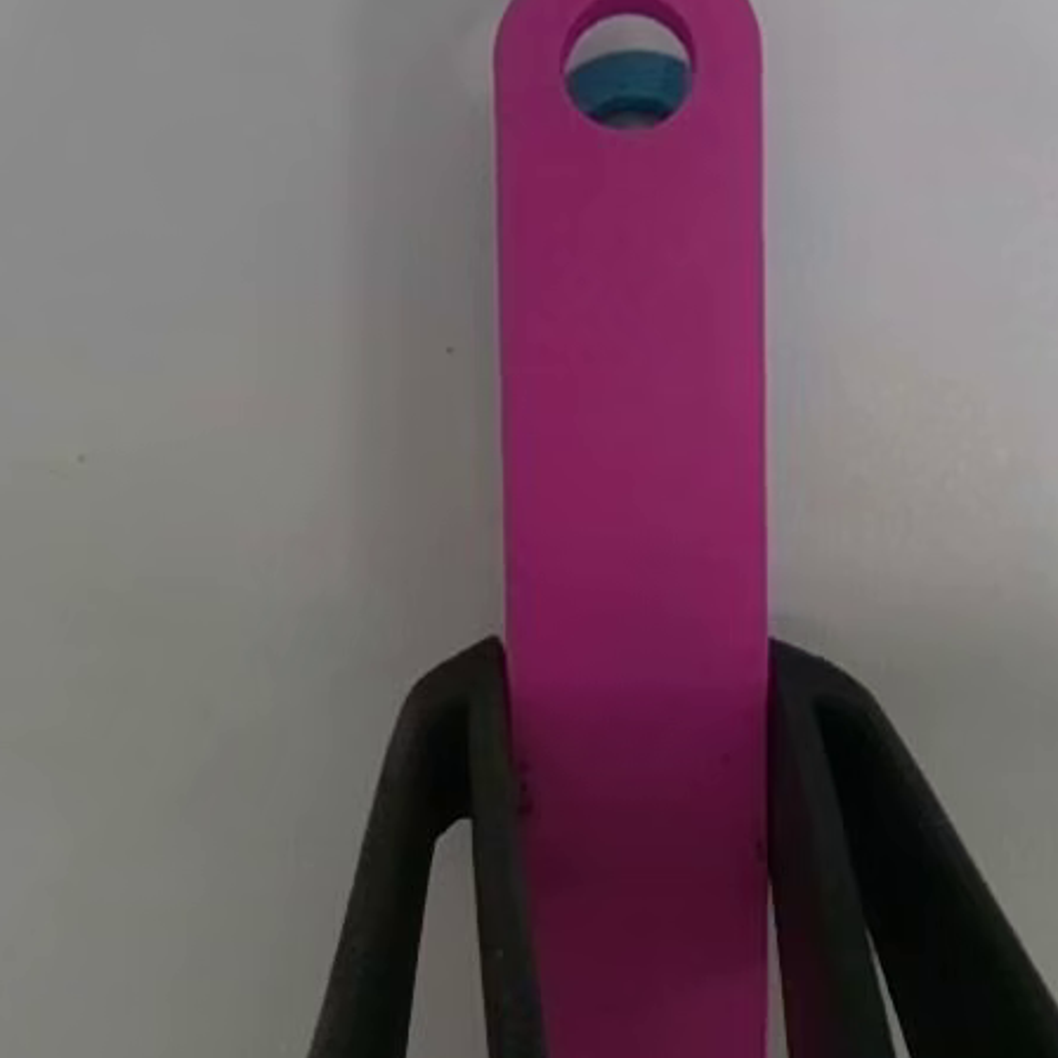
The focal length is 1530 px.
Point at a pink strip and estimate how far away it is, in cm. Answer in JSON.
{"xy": [629, 201], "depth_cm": 11.1}
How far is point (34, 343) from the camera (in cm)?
13.9
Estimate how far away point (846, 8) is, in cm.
13.1
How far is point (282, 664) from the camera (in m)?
0.140
